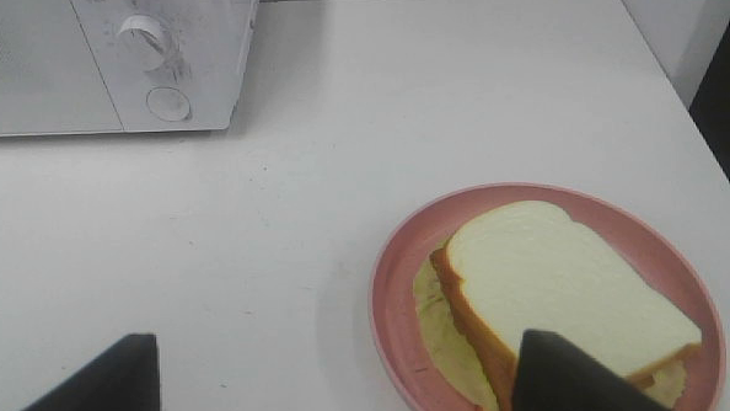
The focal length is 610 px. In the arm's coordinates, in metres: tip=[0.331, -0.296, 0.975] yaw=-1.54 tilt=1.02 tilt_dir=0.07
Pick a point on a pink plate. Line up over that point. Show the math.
Pink plate: at (393, 315)
Going straight down, the gripper lands: below the image
Error right in the image ≈ 0.029 m
Error up in the image ≈ 0.141 m
Image right, in the arm's axes = (cos(yaw), sin(yaw)) = (cos(-1.54), sin(-1.54)) = (0.031, -1.000)
Image up, in the arm's axes = (-sin(yaw), cos(yaw)) = (1.000, 0.031)
Move = error right · image right + error up · image up = 0.029 · (0.031, -1.000) + 0.141 · (1.000, 0.031) = (0.142, -0.025) m
Goal = tip + move = (0.331, -0.296) + (0.142, -0.025) = (0.473, -0.321) m
Distance to move = √(0.142² + (-0.025)²) = 0.144 m
Already lined up (within 0.02 m)? 0.144 ≥ 0.02, so no
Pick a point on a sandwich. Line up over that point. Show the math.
Sandwich: at (557, 277)
Going straight down, the gripper lands: below the image
Error right in the image ≈ 0.123 m
Error up in the image ≈ 0.141 m
Image right, in the arm's axes = (cos(yaw), sin(yaw)) = (cos(-1.54), sin(-1.54)) = (0.031, -1.000)
Image up, in the arm's axes = (-sin(yaw), cos(yaw)) = (1.000, 0.031)
Move = error right · image right + error up · image up = 0.123 · (0.031, -1.000) + 0.141 · (1.000, 0.031) = (0.145, -0.119) m
Goal = tip + move = (0.331, -0.296) + (0.145, -0.119) = (0.476, -0.415) m
Distance to move = √(0.145² + (-0.119)²) = 0.188 m
Already lined up (within 0.02 m)? 0.188 ≥ 0.02, so no
